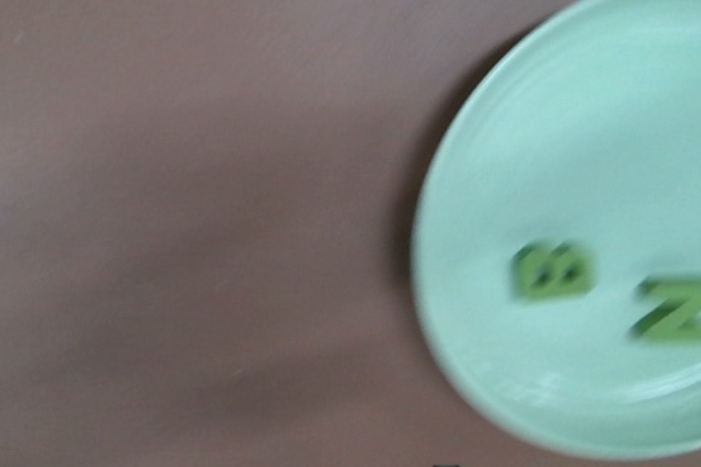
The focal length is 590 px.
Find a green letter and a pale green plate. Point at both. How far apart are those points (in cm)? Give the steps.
Green letter: at (673, 323), depth ≈ 25.7 cm
Pale green plate: at (618, 136), depth ≈ 23.8 cm
Offset across the image ≈ 8.6 cm
Depth offset = 25.7 - 23.8 = 1.9 cm
Straight-line distance = √(offset across the image² + depth offset²) = √(8.6² + 1.9²) = 8.8 cm
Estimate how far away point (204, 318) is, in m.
0.270
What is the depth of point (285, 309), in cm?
26.8
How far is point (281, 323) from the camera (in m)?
0.270
